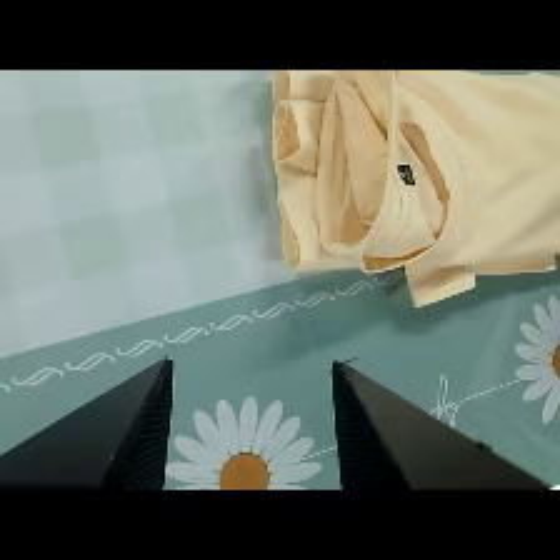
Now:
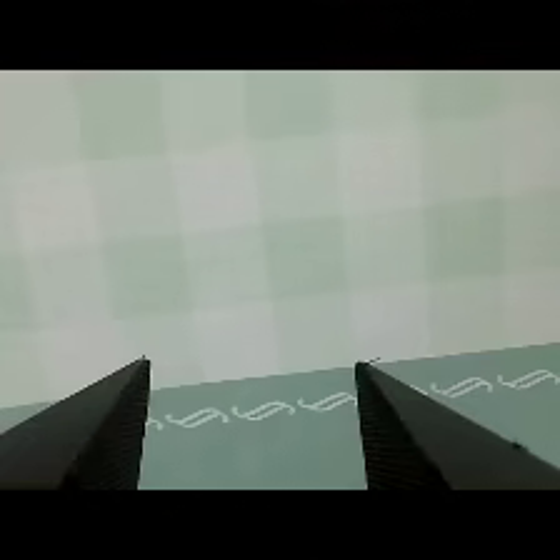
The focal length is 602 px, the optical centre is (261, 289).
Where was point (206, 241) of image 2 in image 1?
[131, 218]
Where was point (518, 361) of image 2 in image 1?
[346, 278]
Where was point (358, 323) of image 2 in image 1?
[242, 265]
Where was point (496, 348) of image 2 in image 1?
[331, 272]
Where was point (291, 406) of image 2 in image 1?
[206, 330]
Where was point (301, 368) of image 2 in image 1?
[209, 301]
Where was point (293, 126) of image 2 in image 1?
[179, 139]
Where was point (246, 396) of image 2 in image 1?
[174, 327]
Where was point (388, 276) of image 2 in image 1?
[255, 230]
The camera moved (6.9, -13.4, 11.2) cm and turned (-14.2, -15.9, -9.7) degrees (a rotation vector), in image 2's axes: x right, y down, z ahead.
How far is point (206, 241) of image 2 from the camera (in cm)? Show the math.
In image 1: (131, 218)
Lens distortion: small
With the camera's turn undone = (131, 218) rotated by (14.2, 15.9, 9.7) degrees = (325, 53)
Shift in y = 53 - 241 = -188 px
Pixels from centre = 53 - 289 = -236 px
Depth = (focal length * move down - pixels from centre * move ahead) / shift = (602 * (-13.4) - (-236) * 11.2) / (-188) = (-8066.8 - (-2643.2)) / (-188) = -5423.6 / (-188) = 28.8 cm
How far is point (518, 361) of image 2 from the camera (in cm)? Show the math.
In image 1: (346, 278)
Lens distortion: small
With the camera's turn undone = (346, 278) rotated by (14.2, 15.9, 9.7) degrees = (549, 149)
Shift in y = 149 - 361 = -212 px
Pixels from centre = 149 - 289 = -140 px
Depth = (focal length * move down - pixels from centre * move ahead) / shift = (602 * (-13.4) - (-140) * 11.2) / (-212) = (-8066.8 - (-1568)) / (-212) = -6498.8 / (-212) = 30.7 cm
